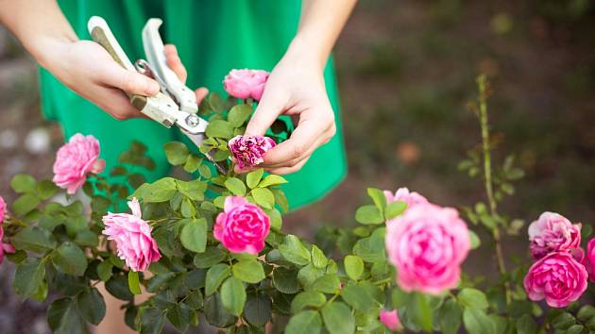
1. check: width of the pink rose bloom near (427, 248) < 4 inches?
Yes
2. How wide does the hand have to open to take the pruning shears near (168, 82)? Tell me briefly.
Around 2.1 inches, I'd say.
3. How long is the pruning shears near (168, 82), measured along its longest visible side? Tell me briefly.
I'd put the pruning shears near (168, 82) at 8.2 inches.
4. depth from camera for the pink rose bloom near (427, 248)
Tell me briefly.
28.8 inches from the camera.
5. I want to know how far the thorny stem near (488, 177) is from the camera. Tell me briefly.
45.0 inches.
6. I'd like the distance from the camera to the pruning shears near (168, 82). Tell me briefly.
About 39.7 inches.
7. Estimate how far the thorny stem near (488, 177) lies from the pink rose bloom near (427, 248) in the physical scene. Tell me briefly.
Roughly 17.1 inches.
